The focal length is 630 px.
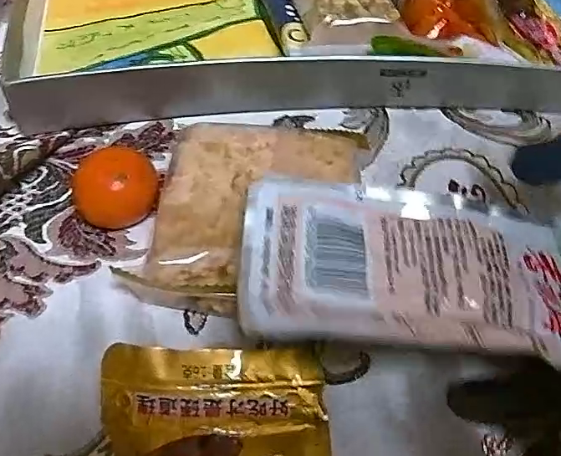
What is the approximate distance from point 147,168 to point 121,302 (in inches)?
2.28

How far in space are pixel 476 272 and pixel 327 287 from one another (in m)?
0.052

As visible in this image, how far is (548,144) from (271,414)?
0.146 m

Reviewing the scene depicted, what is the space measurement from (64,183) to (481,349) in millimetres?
176

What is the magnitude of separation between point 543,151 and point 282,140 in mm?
105

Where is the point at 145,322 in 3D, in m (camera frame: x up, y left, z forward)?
(-0.031, 0.045, 0.201)

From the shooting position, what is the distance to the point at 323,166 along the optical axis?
0.808ft

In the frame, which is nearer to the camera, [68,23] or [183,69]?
[183,69]

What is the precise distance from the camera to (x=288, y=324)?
17.8cm

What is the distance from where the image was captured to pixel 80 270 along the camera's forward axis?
0.712 feet

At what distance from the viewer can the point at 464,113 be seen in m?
0.306

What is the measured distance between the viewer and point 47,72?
307 mm

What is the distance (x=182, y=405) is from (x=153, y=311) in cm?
5.7

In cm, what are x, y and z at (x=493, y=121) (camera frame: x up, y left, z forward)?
(5.7, -10.8, 30.0)

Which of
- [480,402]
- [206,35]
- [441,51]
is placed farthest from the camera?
[206,35]

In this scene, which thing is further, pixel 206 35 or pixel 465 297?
pixel 206 35

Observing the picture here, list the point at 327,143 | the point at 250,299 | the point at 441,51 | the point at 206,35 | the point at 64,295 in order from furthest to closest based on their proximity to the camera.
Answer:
the point at 206,35
the point at 441,51
the point at 327,143
the point at 64,295
the point at 250,299

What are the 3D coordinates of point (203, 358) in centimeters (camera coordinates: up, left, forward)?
(-3.5, 2.1, 16.4)

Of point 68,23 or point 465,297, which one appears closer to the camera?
point 465,297

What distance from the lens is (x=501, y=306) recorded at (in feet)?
0.621

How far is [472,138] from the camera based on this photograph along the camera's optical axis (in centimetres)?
28.8

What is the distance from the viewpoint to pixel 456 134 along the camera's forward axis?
291 millimetres

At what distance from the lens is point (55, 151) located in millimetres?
271
